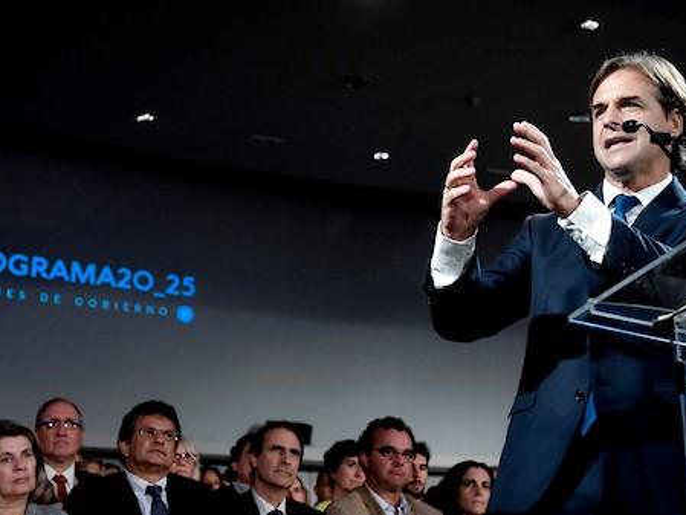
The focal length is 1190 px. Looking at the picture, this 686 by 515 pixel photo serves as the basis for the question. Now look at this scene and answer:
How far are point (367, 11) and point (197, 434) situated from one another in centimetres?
386

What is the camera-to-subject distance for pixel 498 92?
819 cm

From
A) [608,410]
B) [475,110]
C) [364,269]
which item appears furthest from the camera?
[364,269]

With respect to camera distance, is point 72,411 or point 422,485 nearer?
point 72,411

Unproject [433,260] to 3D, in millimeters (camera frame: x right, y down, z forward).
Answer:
(135, 5, 1792)

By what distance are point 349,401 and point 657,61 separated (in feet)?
27.0

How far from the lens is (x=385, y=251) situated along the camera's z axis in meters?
10.5

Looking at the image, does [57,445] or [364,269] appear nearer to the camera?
[57,445]

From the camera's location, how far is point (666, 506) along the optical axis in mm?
1522

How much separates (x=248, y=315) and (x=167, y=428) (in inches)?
176

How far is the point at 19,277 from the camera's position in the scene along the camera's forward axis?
9.06 meters

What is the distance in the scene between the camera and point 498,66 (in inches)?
306

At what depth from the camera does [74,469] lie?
18.7ft

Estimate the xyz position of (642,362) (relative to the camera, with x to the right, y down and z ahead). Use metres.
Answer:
(0.40, 0.14, 1.61)

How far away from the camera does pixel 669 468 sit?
1.54 m

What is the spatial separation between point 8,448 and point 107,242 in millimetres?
4995

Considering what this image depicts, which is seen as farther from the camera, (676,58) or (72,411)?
(676,58)

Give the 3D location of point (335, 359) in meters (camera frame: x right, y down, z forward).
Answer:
(-0.06, 0.86, 10.02)

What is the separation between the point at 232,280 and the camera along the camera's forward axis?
9.89m

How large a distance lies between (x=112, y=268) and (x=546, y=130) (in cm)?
354

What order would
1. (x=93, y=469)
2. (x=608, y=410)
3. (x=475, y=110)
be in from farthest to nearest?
(x=475, y=110), (x=93, y=469), (x=608, y=410)

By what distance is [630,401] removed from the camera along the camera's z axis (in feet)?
5.18

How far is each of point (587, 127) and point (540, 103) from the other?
2.16 ft
